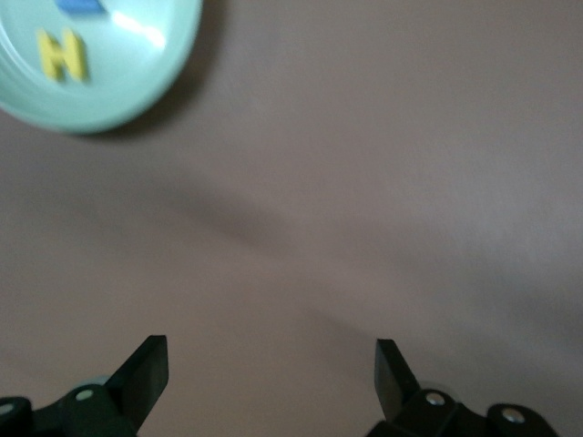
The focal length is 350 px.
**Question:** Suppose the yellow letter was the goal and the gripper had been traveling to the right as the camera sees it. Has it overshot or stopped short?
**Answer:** Overshot

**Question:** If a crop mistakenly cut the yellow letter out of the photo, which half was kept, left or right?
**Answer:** Right

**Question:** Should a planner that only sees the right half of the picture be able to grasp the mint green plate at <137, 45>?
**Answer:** No

